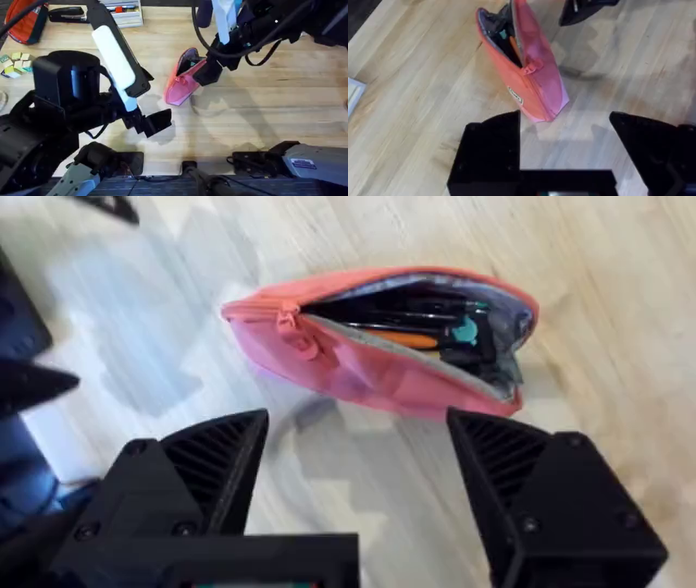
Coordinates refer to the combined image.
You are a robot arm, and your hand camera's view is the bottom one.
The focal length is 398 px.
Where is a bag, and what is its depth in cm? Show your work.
Location: (380, 359)
Endpoints: (222, 315), (515, 351)
Apparent size = √((515 − 222)² + (351 − 315)²) = 295 px
Physical size ≈ 21.5 cm
Distance = focal length × physical size ÷ apparent size = 398 × 21.5 ÷ 295 = 29.0 cm
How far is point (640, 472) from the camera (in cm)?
33.3
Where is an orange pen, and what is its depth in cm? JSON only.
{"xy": [408, 337], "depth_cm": 29.7}
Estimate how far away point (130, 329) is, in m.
0.37
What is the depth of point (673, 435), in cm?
32.8
